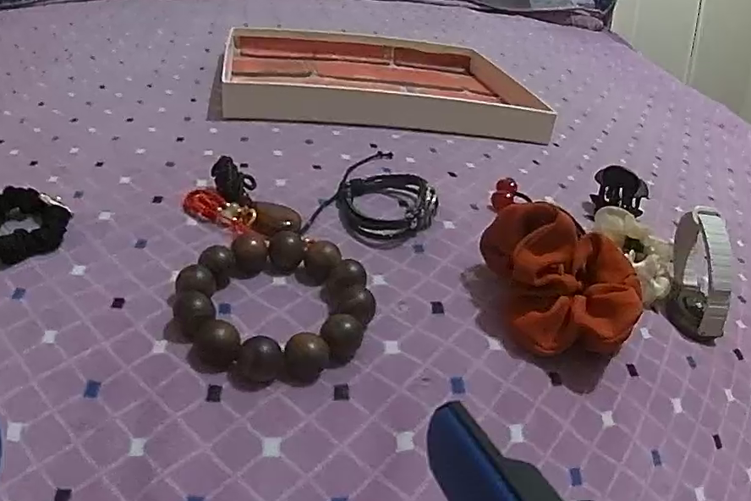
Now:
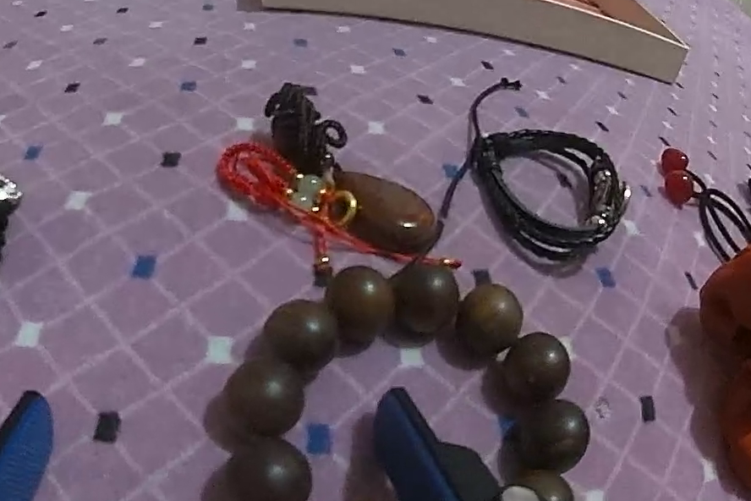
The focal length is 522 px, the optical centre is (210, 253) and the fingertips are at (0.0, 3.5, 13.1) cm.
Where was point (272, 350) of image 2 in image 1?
[199, 264]
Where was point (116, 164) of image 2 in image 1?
[127, 201]
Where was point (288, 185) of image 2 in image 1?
[220, 207]
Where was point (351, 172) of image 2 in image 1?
[257, 201]
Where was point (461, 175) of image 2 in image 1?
[328, 203]
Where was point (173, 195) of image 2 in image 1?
[158, 214]
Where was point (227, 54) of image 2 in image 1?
[196, 147]
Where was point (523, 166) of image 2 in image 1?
[375, 198]
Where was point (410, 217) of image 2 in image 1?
[287, 219]
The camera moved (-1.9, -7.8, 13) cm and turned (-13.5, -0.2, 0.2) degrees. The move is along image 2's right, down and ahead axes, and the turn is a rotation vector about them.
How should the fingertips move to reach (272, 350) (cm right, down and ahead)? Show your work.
In image 1: (199, 264)
Lens distortion: small
Without the rotation = (199, 264) rotated by (13.5, 0.2, -0.2) degrees = (200, 139)
Parallax in y = 139 - 350 = -211 px
Pixels from centre = 139 - 253 = -114 px
Depth = (focal length * move down - pixels from centre * move ahead) / parallax = (522 * (-7.8) - (-114) * 13) / (-211) = (-4071.6 - (-1482)) / (-211) = -2589.6 / (-211) = 12.3 cm
Right of the camera = (x - centre x) * depth / focal length = (272 - 210) * 12.3 / 522 = 1.5 cm
Down from the camera = (y - centre y) * depth / focal length = (350 - 253) * 12.3 / 522 = 2.3 cm
From the fingertips = (right, down, depth) - fingertips = (1.5, 2.3, 12.3) - (0.0, 3.5, 13.1) = (1.5, -1.2, -0.8) cm
Between the fingers? maybe
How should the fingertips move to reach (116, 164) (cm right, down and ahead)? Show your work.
In image 1: (127, 201)
Lens distortion: small
Without the rotation = (127, 201) rotated by (13.5, 0.2, -0.2) degrees = (124, 72)
Parallax in y = 72 - 164 = -92 px
Pixels from centre = 72 - 253 = -181 px
Depth = (focal length * move down - pixels from centre * move ahead) / parallax = (522 * (-7.8) - (-181) * 13) / (-92) = (-4071.6 - (-2353)) / (-92) = -1718.6 / (-92) = 18.7 cm
Right of the camera = (x - centre x) * depth / focal length = (116 - 210) * 18.7 / 522 = -3.4 cm
Down from the camera = (y - centre y) * depth / focal length = (164 - 253) * 18.7 / 522 = -3.2 cm
From the fingertips = (right, down, depth) - fingertips = (-3.4, -3.2, 18.7) - (0.0, 3.5, 13.1) = (-3.4, -6.7, 5.6) cm
Between the fingers? no
